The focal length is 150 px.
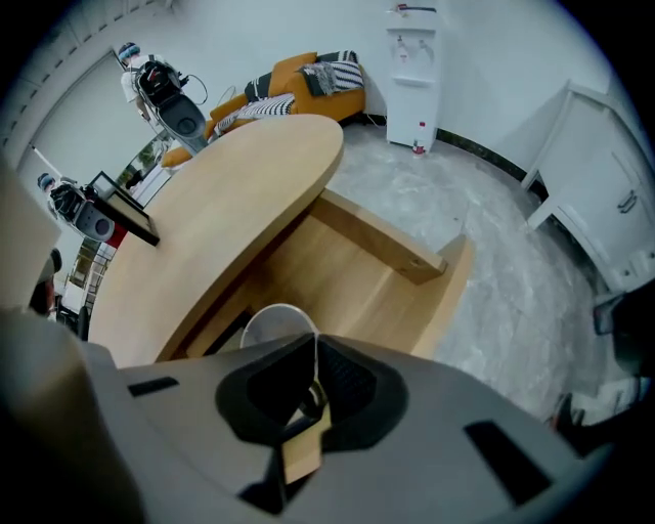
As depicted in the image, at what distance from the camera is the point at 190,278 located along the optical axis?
4.69 inches

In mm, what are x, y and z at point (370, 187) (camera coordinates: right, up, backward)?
(268, 377, -726)

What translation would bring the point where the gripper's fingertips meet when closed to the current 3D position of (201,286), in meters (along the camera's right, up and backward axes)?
(-0.092, 0.032, -0.006)

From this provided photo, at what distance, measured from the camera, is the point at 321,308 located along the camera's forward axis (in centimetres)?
19.7

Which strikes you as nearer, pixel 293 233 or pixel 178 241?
pixel 178 241

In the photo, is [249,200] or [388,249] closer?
[249,200]

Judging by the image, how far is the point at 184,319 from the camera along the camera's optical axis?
104mm

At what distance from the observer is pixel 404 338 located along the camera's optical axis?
0.126 m

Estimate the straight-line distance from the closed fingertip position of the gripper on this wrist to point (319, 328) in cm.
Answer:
8.8

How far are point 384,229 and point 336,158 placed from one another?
93 mm

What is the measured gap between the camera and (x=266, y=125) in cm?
27.1

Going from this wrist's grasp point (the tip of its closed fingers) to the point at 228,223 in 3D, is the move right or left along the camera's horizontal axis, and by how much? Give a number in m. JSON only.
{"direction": "left", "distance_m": 0.080}

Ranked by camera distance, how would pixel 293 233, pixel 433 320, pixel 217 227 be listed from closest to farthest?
pixel 433 320
pixel 217 227
pixel 293 233

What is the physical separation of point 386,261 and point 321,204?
11.4 centimetres

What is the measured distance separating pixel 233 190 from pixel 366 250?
19.0 cm

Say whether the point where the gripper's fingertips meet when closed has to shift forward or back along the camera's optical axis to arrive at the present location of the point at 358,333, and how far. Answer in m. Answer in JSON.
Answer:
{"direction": "forward", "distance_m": 0.072}

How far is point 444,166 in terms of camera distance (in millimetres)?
704

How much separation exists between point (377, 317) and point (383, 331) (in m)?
0.018

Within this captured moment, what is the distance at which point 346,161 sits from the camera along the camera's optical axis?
0.873 m

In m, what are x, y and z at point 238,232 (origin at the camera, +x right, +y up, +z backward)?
(-0.070, 0.026, -0.127)

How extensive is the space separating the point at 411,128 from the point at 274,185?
1.091 m

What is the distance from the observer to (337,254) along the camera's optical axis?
221 millimetres

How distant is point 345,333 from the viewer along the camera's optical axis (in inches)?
7.13

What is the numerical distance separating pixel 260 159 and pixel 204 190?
99mm

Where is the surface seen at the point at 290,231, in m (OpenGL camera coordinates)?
(-0.046, 0.049, -0.248)

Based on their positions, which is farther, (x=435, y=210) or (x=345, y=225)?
(x=435, y=210)

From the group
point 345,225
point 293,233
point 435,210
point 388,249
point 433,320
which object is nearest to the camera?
point 433,320
